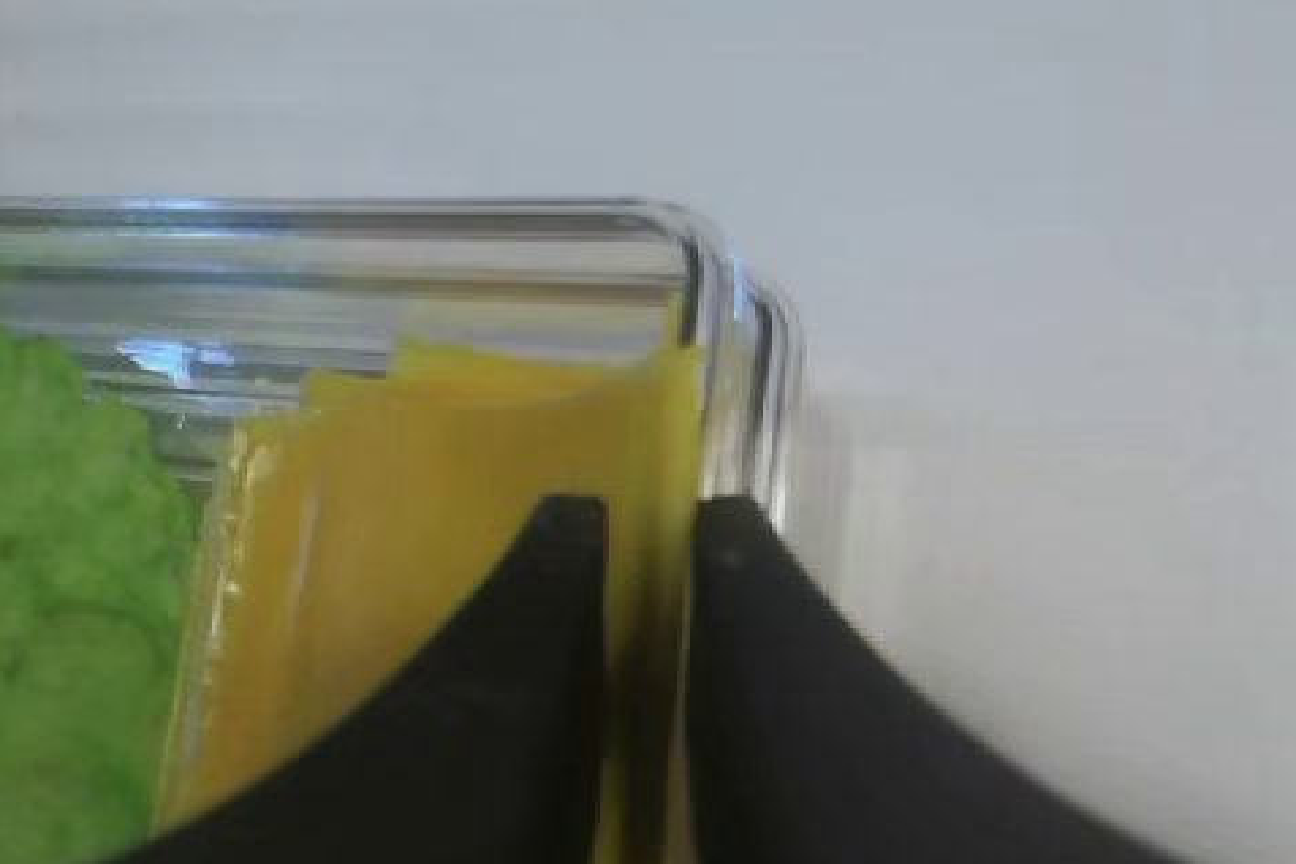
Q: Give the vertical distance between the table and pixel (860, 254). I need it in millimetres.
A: It's 0mm up.
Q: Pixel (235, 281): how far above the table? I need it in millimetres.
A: It's 32mm up.
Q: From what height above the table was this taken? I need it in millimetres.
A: It's 184mm up.
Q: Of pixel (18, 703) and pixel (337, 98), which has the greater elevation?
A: It's pixel (18, 703).
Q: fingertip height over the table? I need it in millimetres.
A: I'd estimate 68mm.
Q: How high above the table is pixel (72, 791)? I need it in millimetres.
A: It's 27mm up.
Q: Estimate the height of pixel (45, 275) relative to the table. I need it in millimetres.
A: Its height is 37mm.
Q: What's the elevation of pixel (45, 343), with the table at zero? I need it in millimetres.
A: It's 33mm up.
